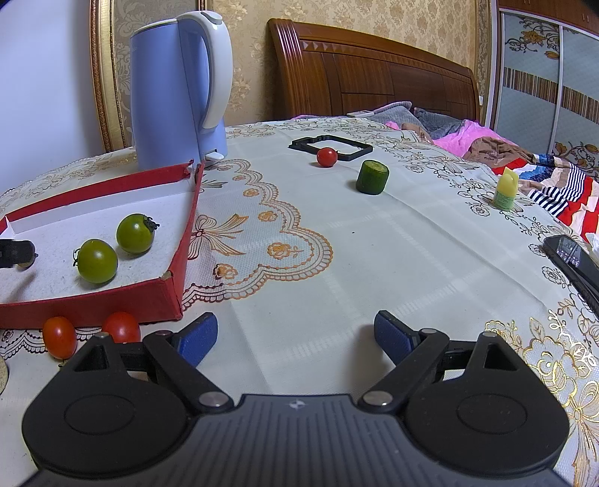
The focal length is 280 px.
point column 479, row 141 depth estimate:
108.5 cm
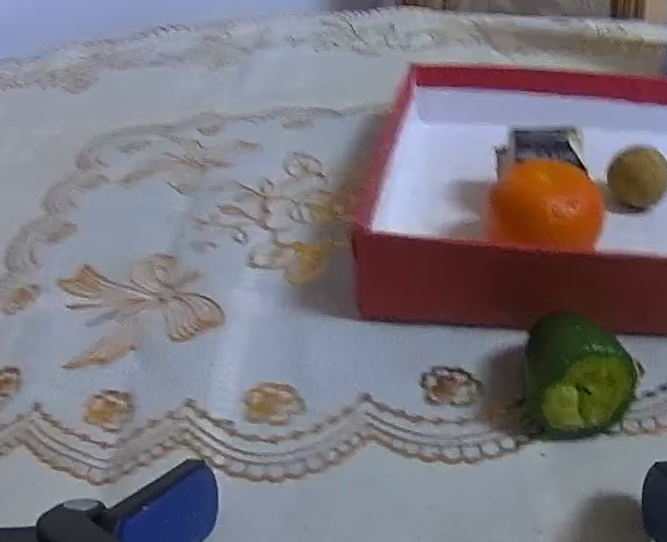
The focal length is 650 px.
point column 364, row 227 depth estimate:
19.8 cm
